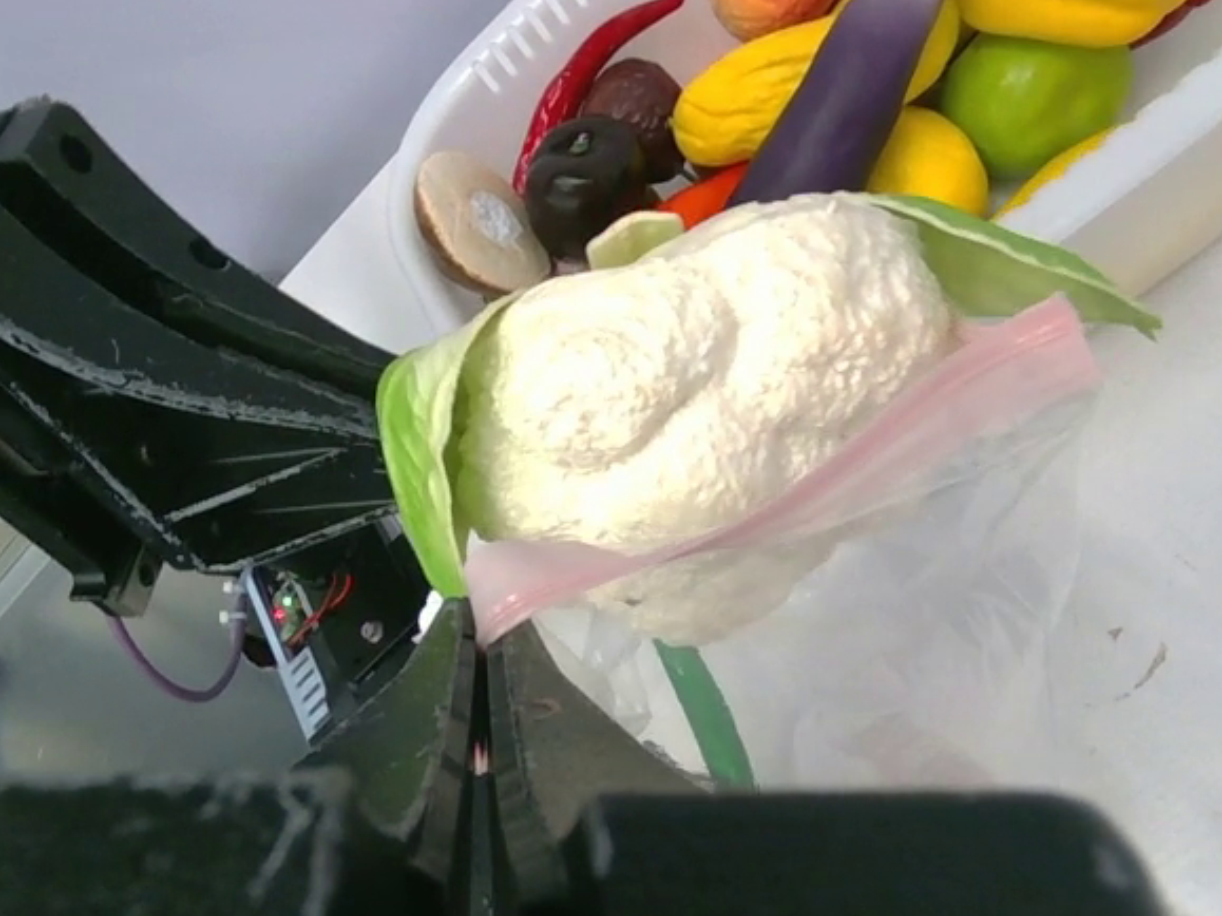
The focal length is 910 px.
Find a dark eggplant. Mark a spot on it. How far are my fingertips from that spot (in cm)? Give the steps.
Where the fingertips would meet: pixel (470, 607), depth: about 14.9 cm
Dark eggplant: pixel (834, 125), depth: about 35.3 cm
Forward = object depth - fingertip depth = 35.3 - 14.9 = 20.4 cm
Right of the fingertips: about 14.2 cm
Down from the fingertips: about -16.5 cm
Total distance = sqrt(forward^2 + right^2 + down^2) = sqrt(20.4^2 + 14.2^2 + (-16.5)^2) = 29.8 cm
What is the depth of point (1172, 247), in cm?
34.6
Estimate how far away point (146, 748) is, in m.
0.67
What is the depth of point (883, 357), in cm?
15.6
